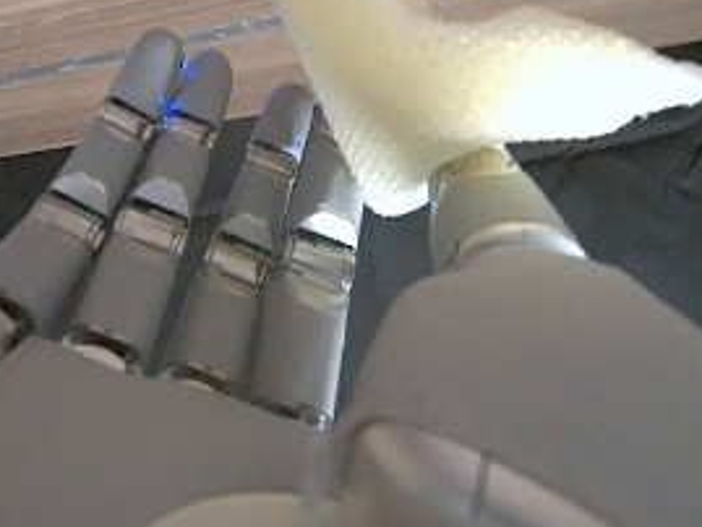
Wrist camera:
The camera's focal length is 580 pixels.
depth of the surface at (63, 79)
about 35.7 centimeters
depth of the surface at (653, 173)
about 56.4 centimeters
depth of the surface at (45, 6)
about 24.5 centimeters
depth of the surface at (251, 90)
about 46.6 centimeters
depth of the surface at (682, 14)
about 43.6 centimeters
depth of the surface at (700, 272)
about 56.7 centimeters
